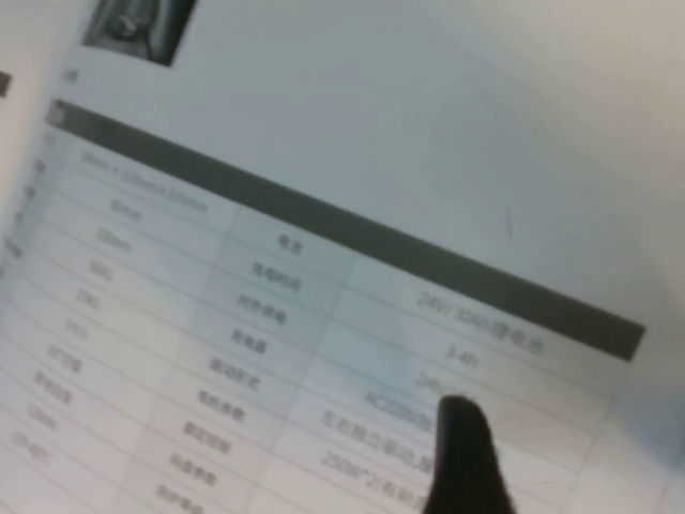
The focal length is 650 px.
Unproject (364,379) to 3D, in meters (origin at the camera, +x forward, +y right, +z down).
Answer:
(0.148, 0.005, 0.025)

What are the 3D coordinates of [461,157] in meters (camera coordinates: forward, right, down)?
(0.149, 0.028, -0.026)

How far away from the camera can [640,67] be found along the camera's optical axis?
144mm

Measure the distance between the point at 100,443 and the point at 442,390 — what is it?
0.09m

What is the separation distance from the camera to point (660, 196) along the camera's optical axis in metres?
0.14

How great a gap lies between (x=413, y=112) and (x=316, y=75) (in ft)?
0.09

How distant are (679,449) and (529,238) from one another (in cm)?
5.2

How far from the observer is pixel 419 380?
145 mm

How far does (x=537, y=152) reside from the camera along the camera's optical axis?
14.5cm

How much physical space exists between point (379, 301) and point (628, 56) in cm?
7.8

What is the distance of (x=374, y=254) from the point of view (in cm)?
15.1

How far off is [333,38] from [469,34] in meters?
0.03

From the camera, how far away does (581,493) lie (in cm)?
13.6

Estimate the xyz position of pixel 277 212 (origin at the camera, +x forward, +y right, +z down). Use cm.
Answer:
(15.8, -1.5, -1.4)

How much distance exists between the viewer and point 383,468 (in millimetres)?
145

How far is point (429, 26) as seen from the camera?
15.5 cm

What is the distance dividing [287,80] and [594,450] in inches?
4.32

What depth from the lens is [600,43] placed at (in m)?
0.15
